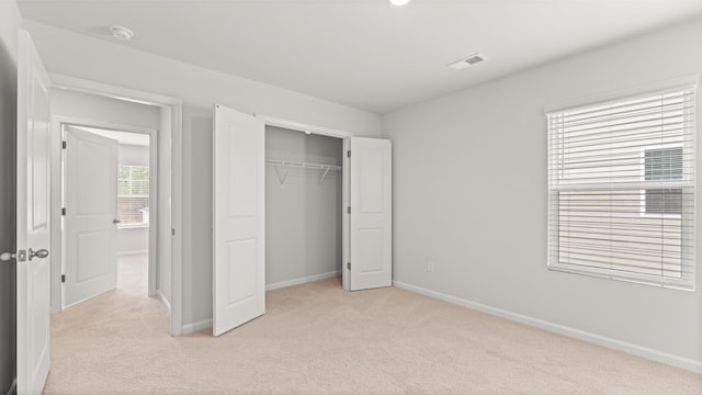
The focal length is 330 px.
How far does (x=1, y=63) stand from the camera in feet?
6.25

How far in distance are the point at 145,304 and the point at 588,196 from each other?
15.7 feet

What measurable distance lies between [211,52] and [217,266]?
1883 mm

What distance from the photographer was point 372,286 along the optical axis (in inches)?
180

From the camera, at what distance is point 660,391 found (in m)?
2.14

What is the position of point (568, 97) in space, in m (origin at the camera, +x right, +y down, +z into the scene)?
(1.97, -0.91, 2.97)

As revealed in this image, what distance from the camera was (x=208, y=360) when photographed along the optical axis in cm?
252

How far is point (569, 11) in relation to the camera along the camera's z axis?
2.25m

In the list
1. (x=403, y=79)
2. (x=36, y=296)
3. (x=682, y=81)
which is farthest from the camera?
(x=403, y=79)

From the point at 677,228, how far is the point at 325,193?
13.0 ft

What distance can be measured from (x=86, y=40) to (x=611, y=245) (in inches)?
180

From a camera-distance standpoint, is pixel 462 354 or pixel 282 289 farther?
pixel 282 289

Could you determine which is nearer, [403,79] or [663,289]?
[663,289]

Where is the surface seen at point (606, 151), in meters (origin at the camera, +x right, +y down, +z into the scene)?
(2.18, -0.39, 2.81)

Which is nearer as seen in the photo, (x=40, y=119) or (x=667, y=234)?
(x=40, y=119)

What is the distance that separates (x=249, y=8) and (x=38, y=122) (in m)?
1.48

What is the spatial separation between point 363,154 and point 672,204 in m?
3.13

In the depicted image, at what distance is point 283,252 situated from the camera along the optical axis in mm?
4711

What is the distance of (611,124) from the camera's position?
9.12 ft

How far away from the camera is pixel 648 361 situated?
2.52 meters

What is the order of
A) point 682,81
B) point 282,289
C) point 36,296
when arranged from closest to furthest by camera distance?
point 36,296, point 682,81, point 282,289

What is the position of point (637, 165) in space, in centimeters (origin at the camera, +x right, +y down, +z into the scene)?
(230, -26, 264)

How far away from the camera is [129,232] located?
7.58 m
